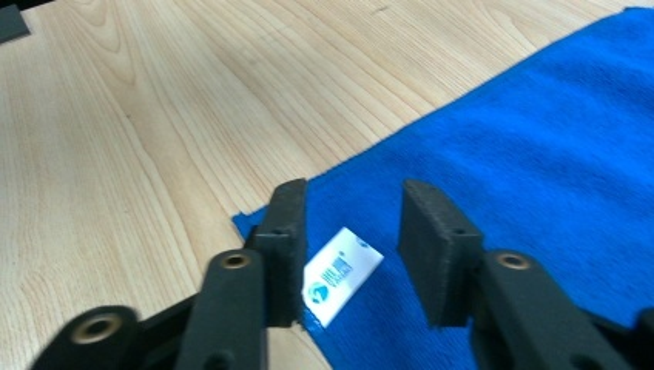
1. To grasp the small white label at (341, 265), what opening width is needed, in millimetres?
about 21 mm
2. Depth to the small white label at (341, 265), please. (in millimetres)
about 135 mm
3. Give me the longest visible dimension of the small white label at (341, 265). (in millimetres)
about 34 mm
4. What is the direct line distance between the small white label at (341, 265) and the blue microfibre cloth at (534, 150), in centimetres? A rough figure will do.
about 11 cm
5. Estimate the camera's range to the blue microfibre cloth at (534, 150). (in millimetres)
about 163 mm
